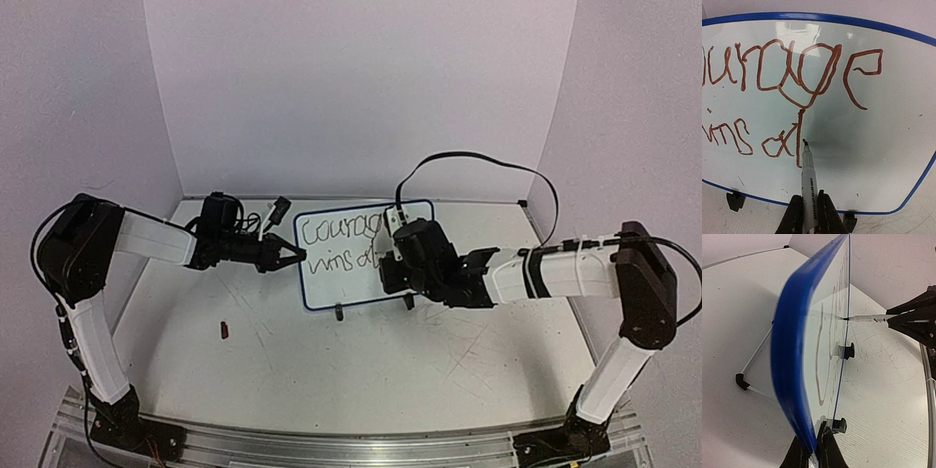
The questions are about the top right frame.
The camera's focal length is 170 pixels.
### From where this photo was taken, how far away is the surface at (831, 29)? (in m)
0.104

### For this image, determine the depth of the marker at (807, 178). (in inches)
4.2

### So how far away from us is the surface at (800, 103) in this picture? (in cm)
13.2

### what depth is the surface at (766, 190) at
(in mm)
187

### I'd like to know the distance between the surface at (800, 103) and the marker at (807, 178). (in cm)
5.7

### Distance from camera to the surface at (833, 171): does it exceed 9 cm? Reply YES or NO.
YES.

